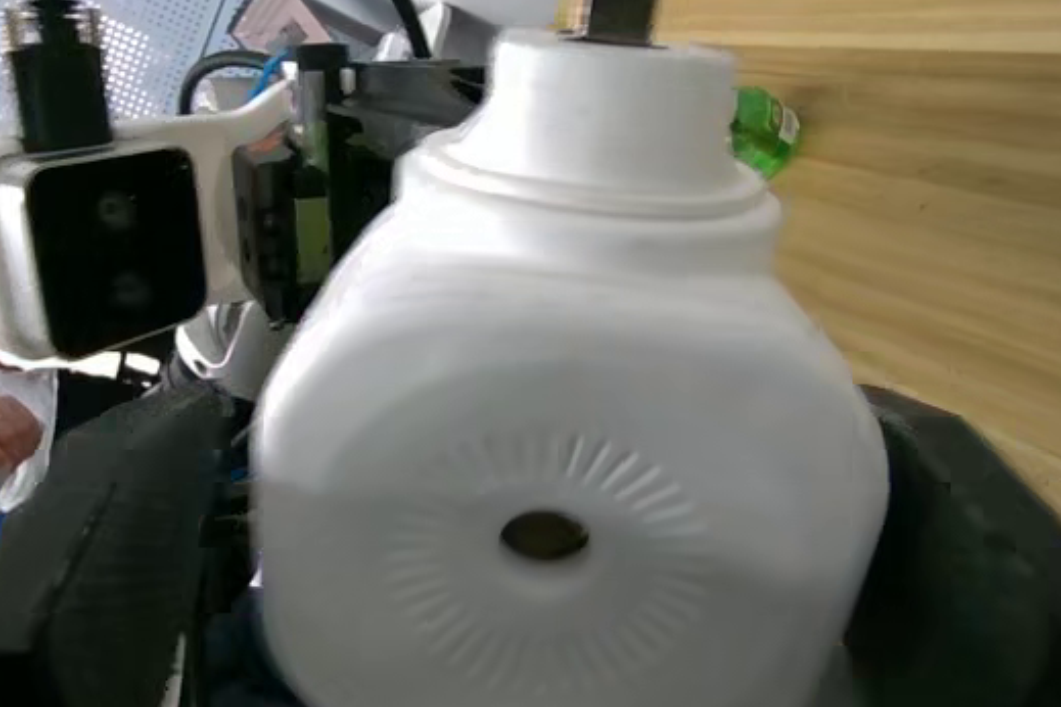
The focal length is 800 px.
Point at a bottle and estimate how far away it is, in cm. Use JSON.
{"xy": [571, 466], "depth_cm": 7.2}
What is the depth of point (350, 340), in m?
0.070
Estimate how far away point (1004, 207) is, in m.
0.291
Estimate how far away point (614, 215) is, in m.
0.068
